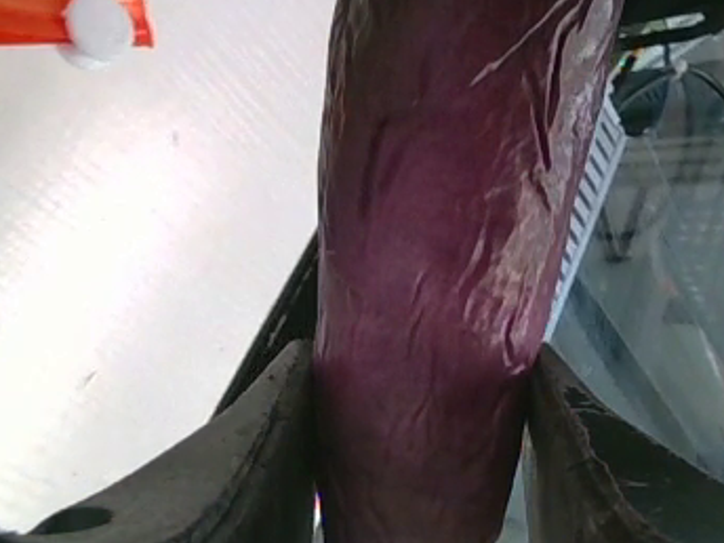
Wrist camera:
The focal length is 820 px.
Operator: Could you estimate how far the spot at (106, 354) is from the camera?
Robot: 9 in.
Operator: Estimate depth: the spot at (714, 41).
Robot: 21 in.
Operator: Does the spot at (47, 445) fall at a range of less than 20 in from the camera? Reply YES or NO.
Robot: YES.
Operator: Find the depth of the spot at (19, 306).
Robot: 9 in.
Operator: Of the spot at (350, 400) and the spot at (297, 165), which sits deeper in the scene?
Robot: The spot at (297, 165).
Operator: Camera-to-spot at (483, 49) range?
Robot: 4 in.
